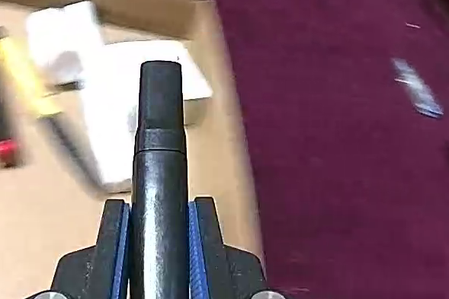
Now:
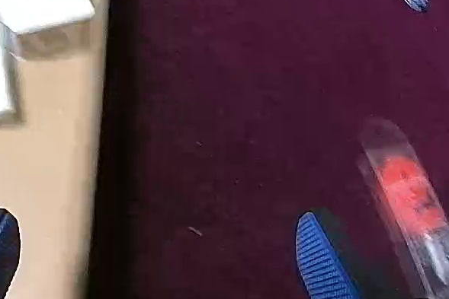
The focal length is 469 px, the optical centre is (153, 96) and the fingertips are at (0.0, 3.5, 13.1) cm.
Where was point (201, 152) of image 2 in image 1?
[292, 228]
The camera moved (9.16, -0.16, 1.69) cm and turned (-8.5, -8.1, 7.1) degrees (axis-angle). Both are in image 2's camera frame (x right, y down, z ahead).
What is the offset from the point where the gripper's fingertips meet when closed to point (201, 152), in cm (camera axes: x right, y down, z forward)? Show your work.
Match in image 1: (292, 228)
Lens distortion: large, but it mostly cancels out here
Without the rotation = (292, 228) rotated by (8.5, 8.1, -7.1) degrees = (374, 138)
Disparity in x = 374 − 201 = 173 px
Pixels from centre = 374 − 153 = 221 px
Depth = (focal length × move right − pixels from centre × move ahead) ÷ disparity = (469 × 9.16 − 221 × 1.69) ÷ 173 = (4296.04 − 373.49) ÷ 173 = 3922.55 ÷ 173 = 22.7 cm
Right of the camera = (x − centre x) × depth ÷ focal length = (201 − 153) × 22.7 ÷ 469 = 2.3 cm
Down from the camera = (y − centre y) × depth ÷ focal length = (152 − 96) × 22.7 ÷ 469 = 2.7 cm
Offset = (right, down, depth) − fingertips = (2.3, 2.7, 22.7) − (0.0, 3.5, 13.1) = (2.3, -0.8, 9.6) cm
Would closing now pinch that exact spot? no
